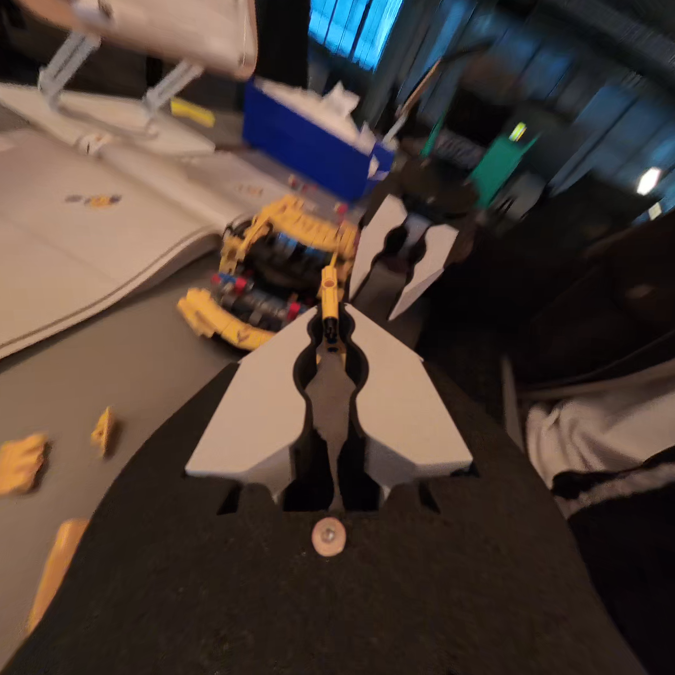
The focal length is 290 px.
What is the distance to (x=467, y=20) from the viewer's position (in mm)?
4400

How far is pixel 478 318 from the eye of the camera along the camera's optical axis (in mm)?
405

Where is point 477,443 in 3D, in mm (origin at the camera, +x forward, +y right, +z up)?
(70, 34, -25)

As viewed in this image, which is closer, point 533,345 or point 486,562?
point 486,562

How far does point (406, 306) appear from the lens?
238 mm

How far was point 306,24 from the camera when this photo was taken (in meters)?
1.289

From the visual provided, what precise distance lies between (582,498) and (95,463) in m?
0.341

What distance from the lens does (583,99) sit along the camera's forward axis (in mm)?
4531

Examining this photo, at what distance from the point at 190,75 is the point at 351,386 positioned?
0.506 metres

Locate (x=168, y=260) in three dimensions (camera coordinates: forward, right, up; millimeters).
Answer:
(237, -139, 64)

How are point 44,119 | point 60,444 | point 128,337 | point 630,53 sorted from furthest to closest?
1. point 630,53
2. point 44,119
3. point 128,337
4. point 60,444

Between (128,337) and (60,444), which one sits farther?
(128,337)

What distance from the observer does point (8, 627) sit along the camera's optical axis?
107 millimetres

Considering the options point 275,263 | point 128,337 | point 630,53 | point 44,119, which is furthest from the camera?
point 630,53

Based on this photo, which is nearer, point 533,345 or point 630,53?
point 533,345

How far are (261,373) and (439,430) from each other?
2.11 inches

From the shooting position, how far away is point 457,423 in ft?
0.248

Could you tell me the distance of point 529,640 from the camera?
0.040 metres

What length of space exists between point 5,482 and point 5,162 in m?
0.268

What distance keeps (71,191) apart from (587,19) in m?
6.551

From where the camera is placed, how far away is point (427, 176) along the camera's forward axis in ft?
0.858

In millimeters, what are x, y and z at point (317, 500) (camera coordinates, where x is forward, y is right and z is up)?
(180, -12, -101)

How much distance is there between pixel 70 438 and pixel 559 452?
1.341 ft
